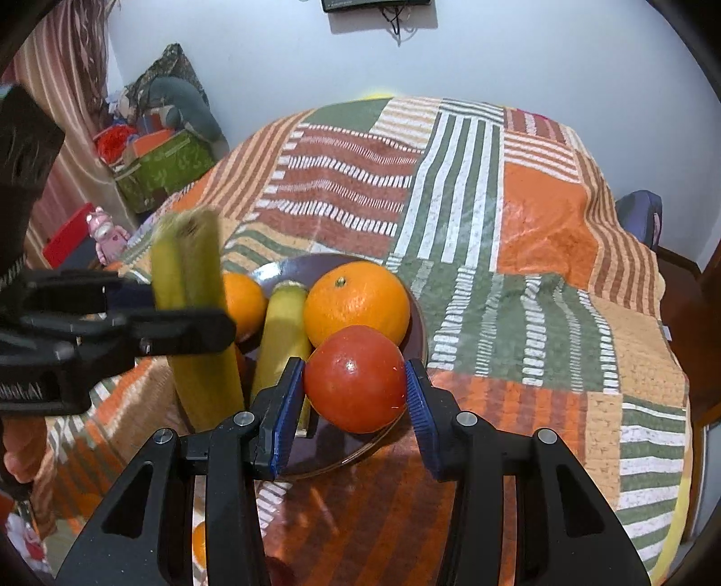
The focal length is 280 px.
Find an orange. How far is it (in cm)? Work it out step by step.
Location: (356, 294)
Edges: (304, 305), (409, 302)
Span in the image = √((409 − 304)² + (305 − 302)²) = 105 px
Physical span ≈ 6.4 cm
Depth = focal length × physical span / span in the image = 280 × 6.4 / 105 = 17.1 cm
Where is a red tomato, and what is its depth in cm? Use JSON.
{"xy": [354, 379], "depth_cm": 9.8}
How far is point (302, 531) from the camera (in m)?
0.113
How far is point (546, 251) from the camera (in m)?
0.214
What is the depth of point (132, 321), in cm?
7.2
